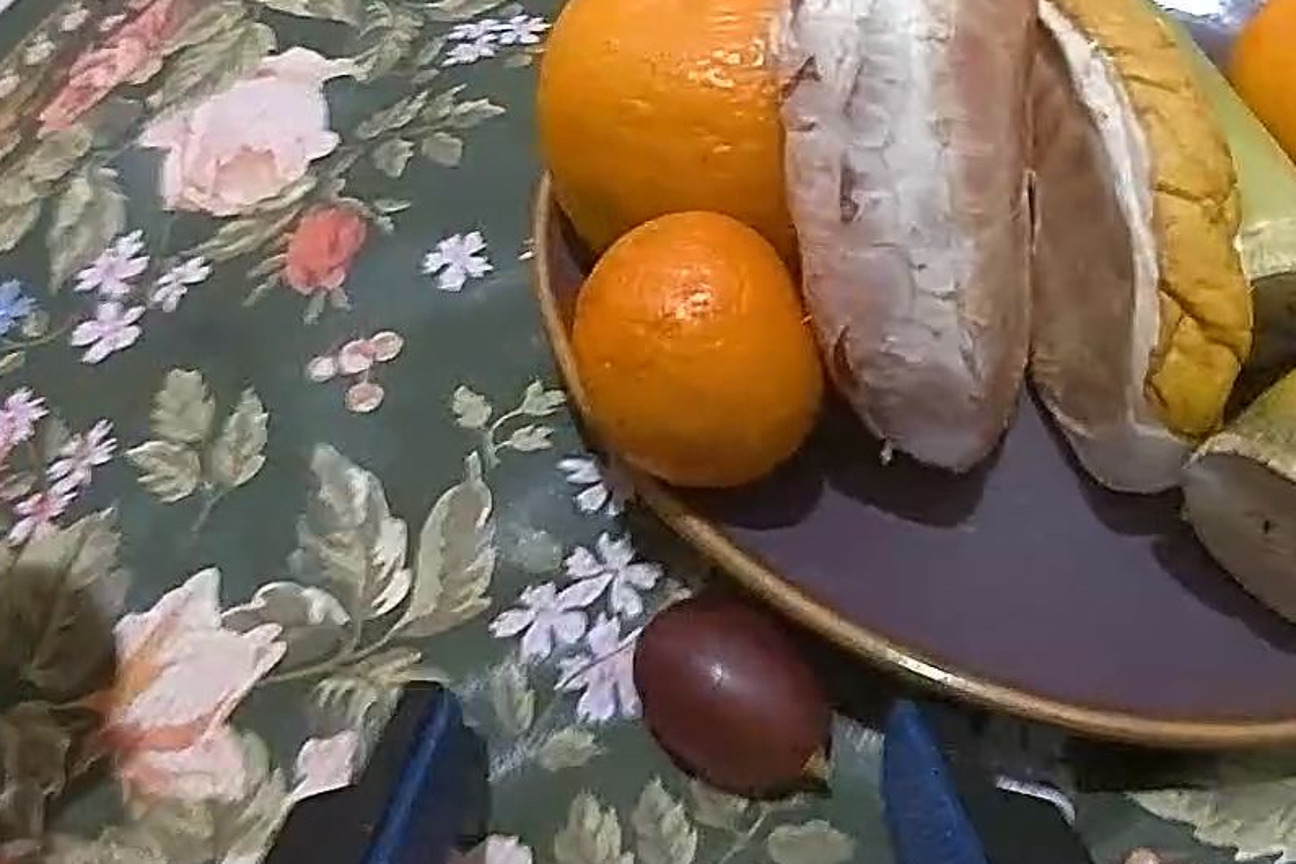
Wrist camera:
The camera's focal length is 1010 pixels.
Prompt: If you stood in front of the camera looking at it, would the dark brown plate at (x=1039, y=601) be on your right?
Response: no

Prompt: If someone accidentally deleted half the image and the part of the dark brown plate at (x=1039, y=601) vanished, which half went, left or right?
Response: right

